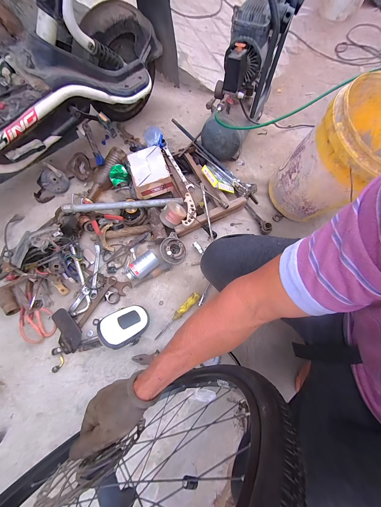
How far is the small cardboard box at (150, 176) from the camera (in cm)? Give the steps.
Opposite edges: (141, 150), (157, 196)
Real size across the view: about 19.2 cm
Size in the image = sqrt((157 - 141)^2 + (196 - 150)^2) = 49 px
Focal length: about 190 px
Distance from the camera = focal length * real size / size in the image = 190 * 19.2 / 49 = 74.4 cm
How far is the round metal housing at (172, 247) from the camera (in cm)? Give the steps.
Opposite edges: (164, 239), (181, 262)
Real size across the view: about 10.6 cm
Size in the image = sqrt((181 - 164)^2 + (262 - 239)^2) = 29 px
Distance from the camera = focal length * real size / size in the image = 190 * 10.6 / 29 = 69.4 cm
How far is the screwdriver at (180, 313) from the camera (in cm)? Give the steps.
Opposite edges: (198, 293), (155, 340)
Real size across the view: about 21.4 cm
Size in the image = sqrt((198 - 155)^2 + (340 - 293)^2) = 64 px
Distance from the camera = focal length * real size / size in the image = 190 * 21.4 / 64 = 63.5 cm
